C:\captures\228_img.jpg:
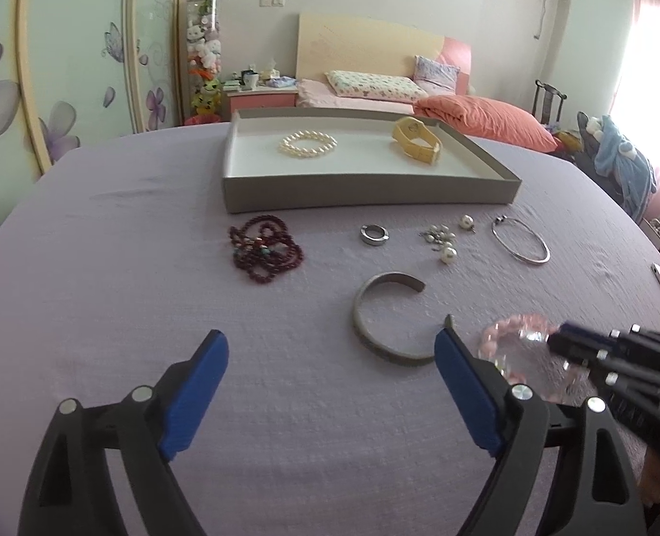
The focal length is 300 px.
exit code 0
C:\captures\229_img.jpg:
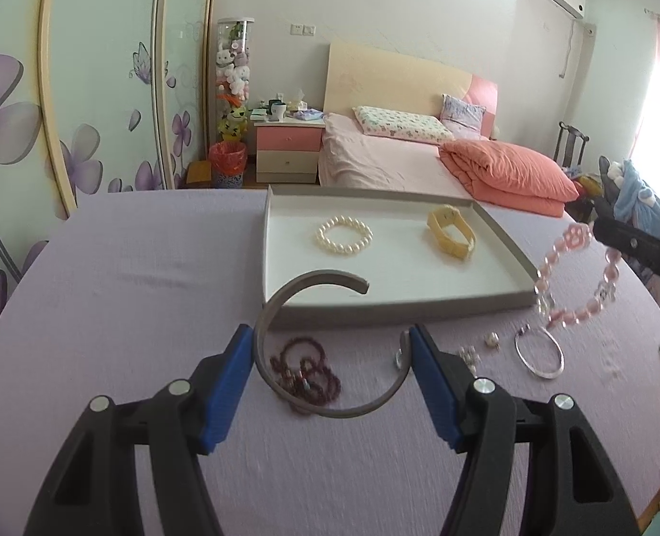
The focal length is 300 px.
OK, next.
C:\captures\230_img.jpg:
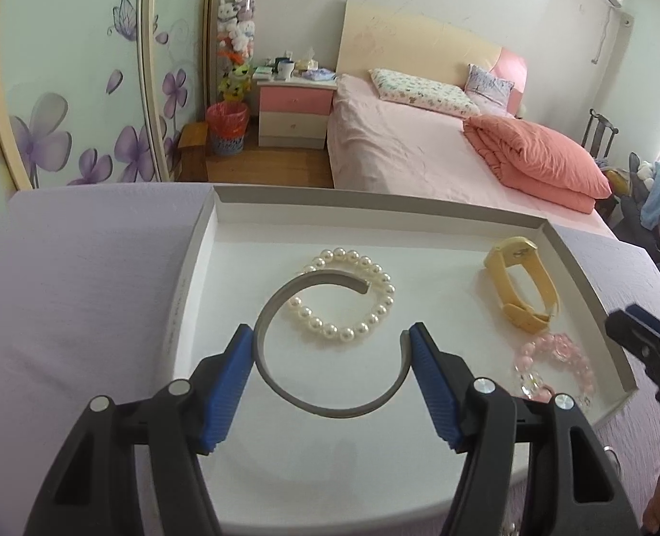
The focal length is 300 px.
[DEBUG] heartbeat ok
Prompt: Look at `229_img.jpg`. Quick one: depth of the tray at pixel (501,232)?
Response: 37.6 centimetres or so.

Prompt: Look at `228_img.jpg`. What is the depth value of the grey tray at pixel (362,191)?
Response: It's about 25.2 centimetres away.

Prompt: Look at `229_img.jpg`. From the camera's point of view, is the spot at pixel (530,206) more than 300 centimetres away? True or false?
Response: false

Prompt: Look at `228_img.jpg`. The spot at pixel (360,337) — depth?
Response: 17.1 centimetres, roughly.

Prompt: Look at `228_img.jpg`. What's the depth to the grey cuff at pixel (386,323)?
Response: Its depth is about 18.1 centimetres.

